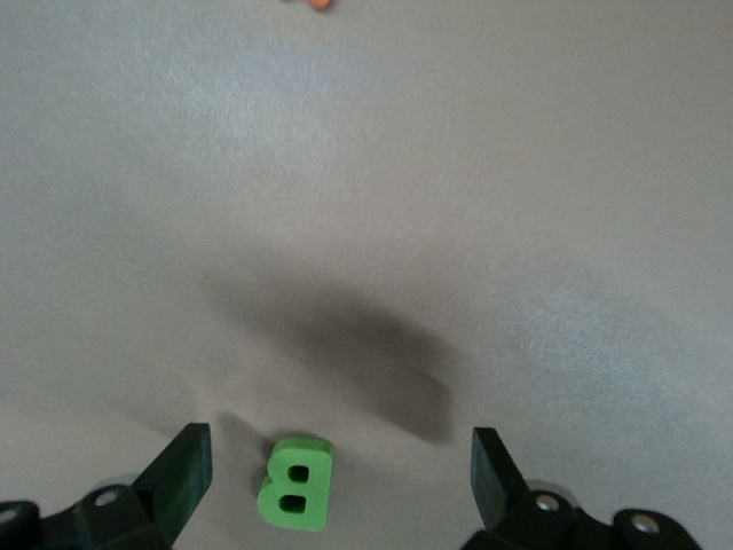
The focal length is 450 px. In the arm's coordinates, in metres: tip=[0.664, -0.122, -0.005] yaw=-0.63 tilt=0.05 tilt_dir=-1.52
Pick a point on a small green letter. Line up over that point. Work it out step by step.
Small green letter: at (296, 486)
Where the gripper would land: (342, 447)
Error right in the picture: about -0.017 m
Error up in the picture: about -0.010 m
Picture right, in the arm's axes = (cos(yaw), sin(yaw)) = (cos(-0.63), sin(-0.63)) = (0.808, -0.589)
Picture up, in the arm's axes = (-sin(yaw), cos(yaw)) = (0.589, 0.808)
Move = error right * picture right + error up * picture up = -0.017 * (0.808, -0.589) + (-0.010) * (0.589, 0.808) = (-0.020, 0.002) m
Target = tip + move = (0.664, -0.122) + (-0.020, 0.002) = (0.644, -0.120) m
Distance to move = sqrt((-0.020)^2 + 0.002^2) = 0.02010 m
Lined up already (within 0.02 m)? 0.02010 >= 0.02, so no
